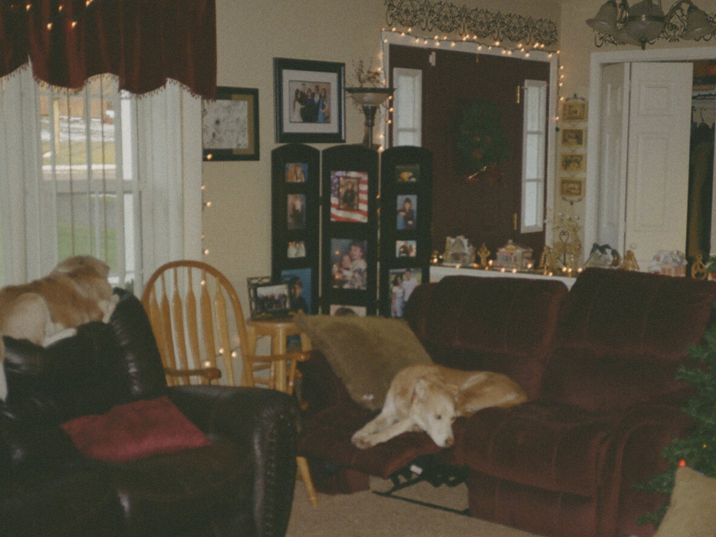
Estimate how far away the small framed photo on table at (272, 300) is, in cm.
507.4
